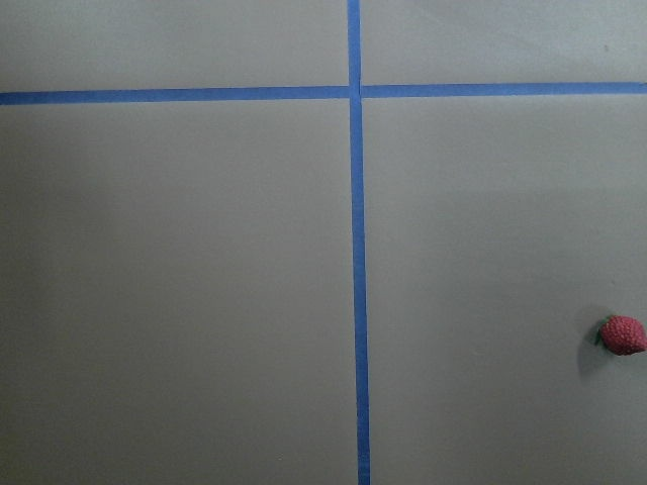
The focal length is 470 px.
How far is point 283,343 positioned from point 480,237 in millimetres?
177

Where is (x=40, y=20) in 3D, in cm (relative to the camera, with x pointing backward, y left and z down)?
(-36.6, 22.2, -17.6)

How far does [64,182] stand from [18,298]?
9.8 cm

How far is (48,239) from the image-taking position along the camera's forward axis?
0.368 meters

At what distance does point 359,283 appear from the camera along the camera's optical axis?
1.224ft

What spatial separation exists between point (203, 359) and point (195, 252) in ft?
0.279

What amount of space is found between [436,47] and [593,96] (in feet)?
0.434

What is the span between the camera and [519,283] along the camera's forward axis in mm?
376

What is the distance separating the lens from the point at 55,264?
36.8 centimetres

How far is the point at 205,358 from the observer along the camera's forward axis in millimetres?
372

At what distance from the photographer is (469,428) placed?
376 mm

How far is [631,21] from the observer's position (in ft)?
1.229

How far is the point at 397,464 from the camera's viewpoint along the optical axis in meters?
0.376

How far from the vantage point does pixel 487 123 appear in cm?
37.3

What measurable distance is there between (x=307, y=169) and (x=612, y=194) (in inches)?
9.62

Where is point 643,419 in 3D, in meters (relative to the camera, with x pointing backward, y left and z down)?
(-0.379, -0.259, 0.142)

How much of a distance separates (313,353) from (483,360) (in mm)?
136

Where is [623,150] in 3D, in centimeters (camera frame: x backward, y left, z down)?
(-37.5, -24.0, -7.6)
